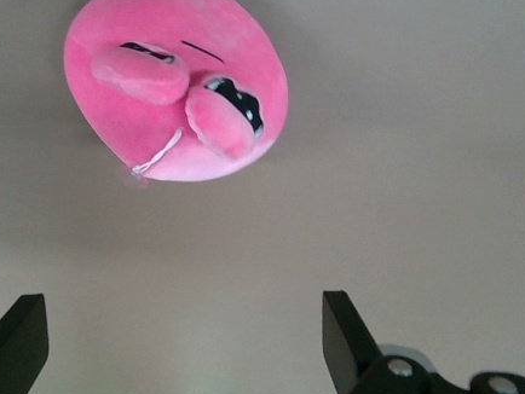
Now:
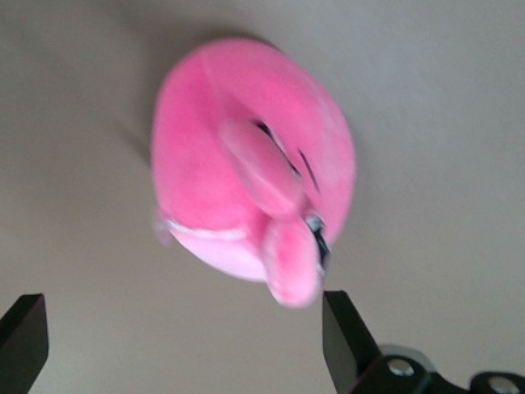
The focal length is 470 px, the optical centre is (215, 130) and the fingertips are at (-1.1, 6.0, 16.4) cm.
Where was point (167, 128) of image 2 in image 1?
[83, 103]
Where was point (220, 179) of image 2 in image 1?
[131, 107]
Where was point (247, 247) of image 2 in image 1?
[188, 141]
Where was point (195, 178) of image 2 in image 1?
[119, 122]
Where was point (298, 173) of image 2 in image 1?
[174, 57]
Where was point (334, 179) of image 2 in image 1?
[238, 42]
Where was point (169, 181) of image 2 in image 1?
[112, 140]
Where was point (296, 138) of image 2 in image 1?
[171, 34]
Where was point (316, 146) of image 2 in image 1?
[195, 28]
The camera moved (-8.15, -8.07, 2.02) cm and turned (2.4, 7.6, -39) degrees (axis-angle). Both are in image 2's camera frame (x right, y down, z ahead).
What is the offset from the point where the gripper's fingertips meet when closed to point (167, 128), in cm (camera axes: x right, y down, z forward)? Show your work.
Match in image 1: (83, 103)
Lens distortion: small
Corrected for the turn = (83, 103) rotated by (-2.4, -7.6, 39) degrees = (61, 20)
Shift in y = 20 - 128 = -108 px
Pixels from centre = 20 - 130 = -110 px
Depth = (focal length * move down - pixels from centre * move ahead) / shift = (470 * (-8.07) - (-110) * 2.02) / (-108) = (-3792.9 - (-222.2)) / (-108) = -3570.7 / (-108) = 33.1 cm
Right of the camera = (x - centre x) * depth / focal length = (167 - 215) * 33.1 / 470 = -3.4 cm
Down from the camera = (y - centre y) * depth / focal length = (128 - 130) * 33.1 / 470 = -0.1 cm
From the fingertips = (right, down, depth) - fingertips = (-3.4, -0.1, 33.1) - (-1.1, 6.0, 16.4) = (-2.3, -6.1, 16.7) cm
Between the fingers? no
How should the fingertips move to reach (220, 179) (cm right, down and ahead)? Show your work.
Match in image 1: (131, 107)
Lens distortion: small
Corrected for the turn = (131, 107) rotated by (-2.4, -7.6, 39) degrees = (98, 55)
Shift in y = 55 - 179 = -124 px
Pixels from centre = 55 - 130 = -75 px
Depth = (focal length * move down - pixels from centre * move ahead) / shift = (470 * (-8.07) - (-75) * 2.02) / (-124) = (-3792.9 - (-151.5)) / (-124) = -3641.4 / (-124) = 29.4 cm
Right of the camera = (x - centre x) * depth / focal length = (220 - 215) * 29.4 / 470 = 0.3 cm
Down from the camera = (y - centre y) * depth / focal length = (179 - 130) * 29.4 / 470 = 3.1 cm
From the fingertips = (right, down, depth) - fingertips = (0.3, 3.1, 29.4) - (-1.1, 6.0, 16.4) = (1.4, -2.9, 13.0) cm
Between the fingers? no
